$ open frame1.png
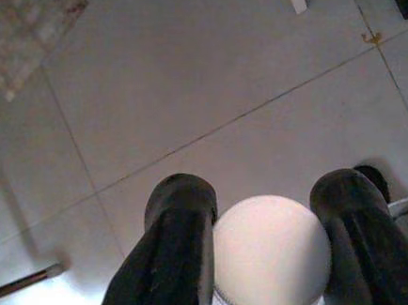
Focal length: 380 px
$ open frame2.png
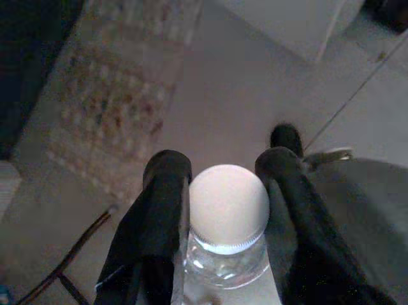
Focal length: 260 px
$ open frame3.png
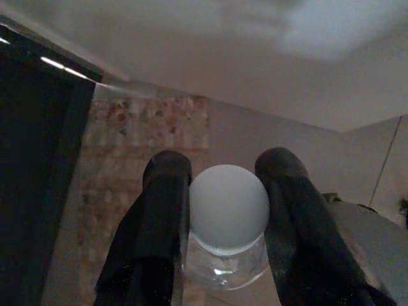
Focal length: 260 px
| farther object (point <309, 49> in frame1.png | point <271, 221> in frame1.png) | point <309, 49> in frame1.png |
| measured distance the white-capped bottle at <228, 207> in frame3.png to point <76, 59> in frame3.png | 24.7 in |
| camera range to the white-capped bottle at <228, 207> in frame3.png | 3.1 in |
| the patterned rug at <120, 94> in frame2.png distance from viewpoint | 29.5 in |
